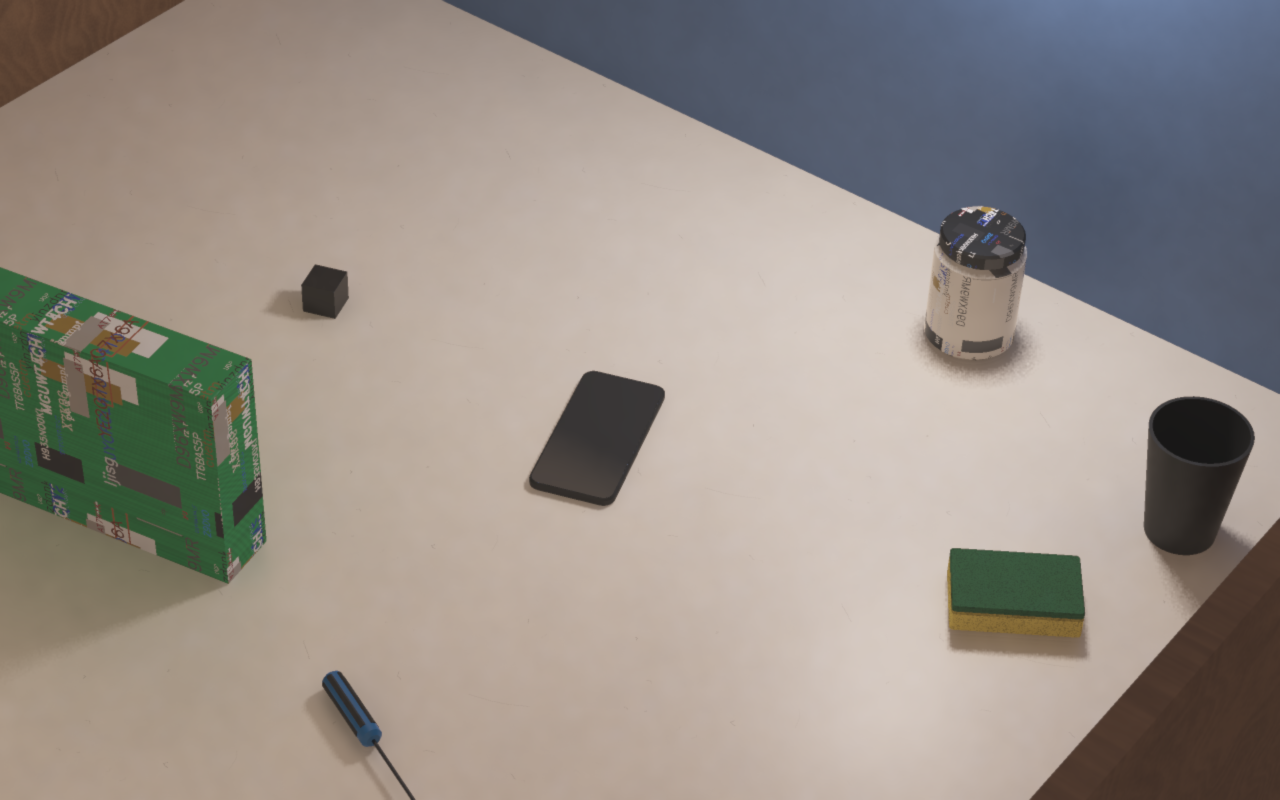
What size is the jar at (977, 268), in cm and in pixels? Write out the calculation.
True size ≈ 13.0 cm
Endpoints: (966, 359), (986, 207)
Size in pixels = √((986 − 966)² + (359 − 207)²) = 153 px
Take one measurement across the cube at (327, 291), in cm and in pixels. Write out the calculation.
True size ≈ 4.3 cm
Endpoints: (301, 286), (348, 296)
Size in pixels = √((348 − 301)² + (296 − 286)²) = 48 px
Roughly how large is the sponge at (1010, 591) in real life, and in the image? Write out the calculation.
True size ≈ 10.3 cm
Endpoints: (948, 588), (1083, 596)
Size in pixels = √((1083 − 948)² + (596 − 588)²) = 135 px
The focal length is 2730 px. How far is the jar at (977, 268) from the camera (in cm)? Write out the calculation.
Depth = focal length × true size ÷ size in pixels = 2730 × 13.0 ÷ 153 = 232.0 cm
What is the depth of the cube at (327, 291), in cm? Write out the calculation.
Depth = focal length × true size ÷ size in pixels = 2730 × 4.3 ÷ 48 = 244.6 cm
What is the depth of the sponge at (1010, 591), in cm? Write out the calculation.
Depth = focal length × true size ÷ size in pixels = 2730 × 10.3 ÷ 135 = 208.3 cm
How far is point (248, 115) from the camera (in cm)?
255.0
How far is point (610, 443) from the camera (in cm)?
220.8
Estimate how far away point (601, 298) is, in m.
2.361
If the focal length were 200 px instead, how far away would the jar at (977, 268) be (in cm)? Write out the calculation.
Depth = focal length × true size ÷ size in pixels = 200 × 13.0 ÷ 153 = 17.0 cm
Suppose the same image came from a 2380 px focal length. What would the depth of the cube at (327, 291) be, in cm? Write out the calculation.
Depth = focal length × true size ÷ size in pixels = 2380 × 4.3 ÷ 48 = 213.2 cm
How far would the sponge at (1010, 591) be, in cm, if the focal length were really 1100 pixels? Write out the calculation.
Depth = focal length × true size ÷ size in pixels = 1100 × 10.3 ÷ 135 = 83.9 cm
